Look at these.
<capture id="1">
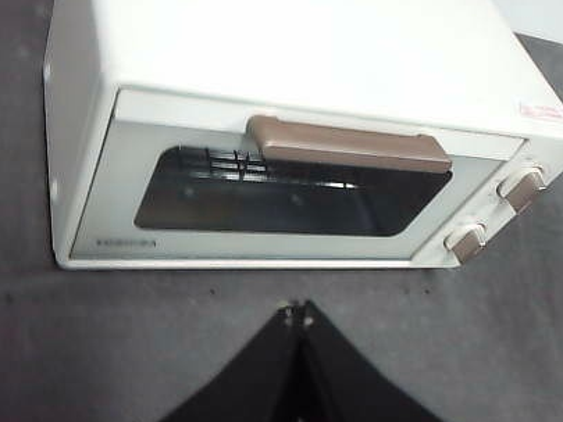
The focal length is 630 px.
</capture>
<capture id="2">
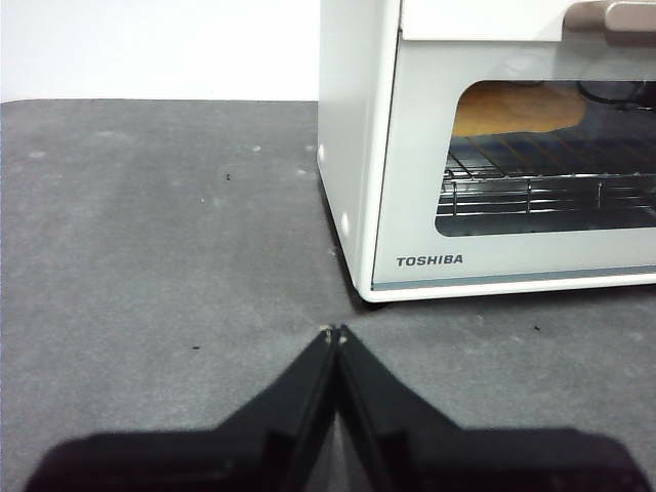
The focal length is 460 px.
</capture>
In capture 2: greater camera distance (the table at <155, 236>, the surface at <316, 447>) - The table at <155, 236>
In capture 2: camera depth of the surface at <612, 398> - 10 inches
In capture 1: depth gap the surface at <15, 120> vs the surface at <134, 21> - 7 inches
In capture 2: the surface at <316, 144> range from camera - 22 inches
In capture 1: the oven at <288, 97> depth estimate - 14 inches
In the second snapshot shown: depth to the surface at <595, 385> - 11 inches
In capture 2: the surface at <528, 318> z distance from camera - 12 inches
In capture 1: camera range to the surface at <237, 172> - 16 inches
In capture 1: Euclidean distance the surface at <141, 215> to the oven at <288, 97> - 5 inches
